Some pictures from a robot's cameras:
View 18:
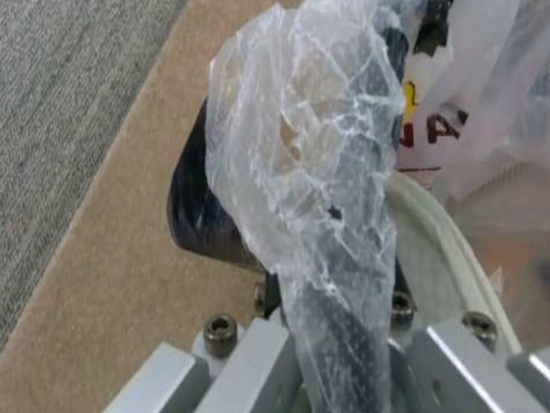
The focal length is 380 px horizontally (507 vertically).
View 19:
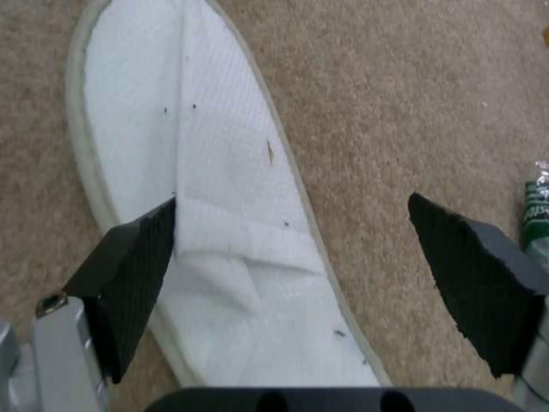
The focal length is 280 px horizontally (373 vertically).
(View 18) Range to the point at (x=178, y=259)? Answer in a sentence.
It's roughly 16.9 inches from the lens.
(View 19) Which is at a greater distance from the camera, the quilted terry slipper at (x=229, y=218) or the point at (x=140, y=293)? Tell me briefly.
The quilted terry slipper at (x=229, y=218), by depth.
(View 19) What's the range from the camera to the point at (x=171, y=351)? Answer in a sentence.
That's 5.0 inches.
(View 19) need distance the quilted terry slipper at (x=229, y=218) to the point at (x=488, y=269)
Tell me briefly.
Straight line: 4.1 inches.
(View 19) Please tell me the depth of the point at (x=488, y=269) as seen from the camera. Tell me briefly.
3.2 inches, roughly.
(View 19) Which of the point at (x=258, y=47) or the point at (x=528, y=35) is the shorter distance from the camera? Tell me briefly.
The point at (x=258, y=47), it seems.
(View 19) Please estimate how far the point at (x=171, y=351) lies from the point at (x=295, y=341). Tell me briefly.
2.5 inches or so.
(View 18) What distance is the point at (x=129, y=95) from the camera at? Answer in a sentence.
Its depth is about 19.1 inches.
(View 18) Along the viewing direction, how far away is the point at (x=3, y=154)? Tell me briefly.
Maybe 17.3 inches.
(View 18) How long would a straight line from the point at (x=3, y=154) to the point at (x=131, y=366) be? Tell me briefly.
About 9.4 inches apart.
